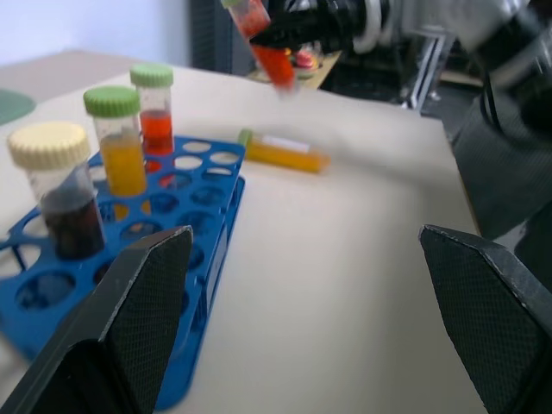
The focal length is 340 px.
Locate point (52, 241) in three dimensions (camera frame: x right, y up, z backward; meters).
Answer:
(-0.131, -0.020, -0.197)

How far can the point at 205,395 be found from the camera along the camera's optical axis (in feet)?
0.616

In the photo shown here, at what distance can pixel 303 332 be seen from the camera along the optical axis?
0.227 m

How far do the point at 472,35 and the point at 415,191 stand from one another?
0.167 m

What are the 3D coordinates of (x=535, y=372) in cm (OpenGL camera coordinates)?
(4.7, -2.9, -6.0)

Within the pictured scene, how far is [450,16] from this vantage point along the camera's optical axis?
12.84 inches

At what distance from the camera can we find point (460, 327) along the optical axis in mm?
80

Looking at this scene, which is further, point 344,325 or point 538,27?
point 538,27

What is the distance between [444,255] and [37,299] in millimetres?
212

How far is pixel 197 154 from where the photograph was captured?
32.5 cm

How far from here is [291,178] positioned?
0.390 metres

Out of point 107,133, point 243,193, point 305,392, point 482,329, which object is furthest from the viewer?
point 243,193

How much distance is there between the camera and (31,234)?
0.234 m

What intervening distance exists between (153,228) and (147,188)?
5.0 cm

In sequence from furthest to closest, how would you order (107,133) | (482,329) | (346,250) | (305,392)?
(346,250), (107,133), (305,392), (482,329)

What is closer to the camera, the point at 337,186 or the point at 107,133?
the point at 107,133

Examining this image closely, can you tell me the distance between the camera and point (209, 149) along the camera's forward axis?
13.20 inches

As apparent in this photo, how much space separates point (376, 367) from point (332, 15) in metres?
0.318

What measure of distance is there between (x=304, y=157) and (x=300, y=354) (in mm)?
246

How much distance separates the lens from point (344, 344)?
223mm

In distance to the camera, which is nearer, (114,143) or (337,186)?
(114,143)

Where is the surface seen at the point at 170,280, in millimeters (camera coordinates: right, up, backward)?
(-26, -18, -83)

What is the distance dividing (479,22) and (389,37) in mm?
83
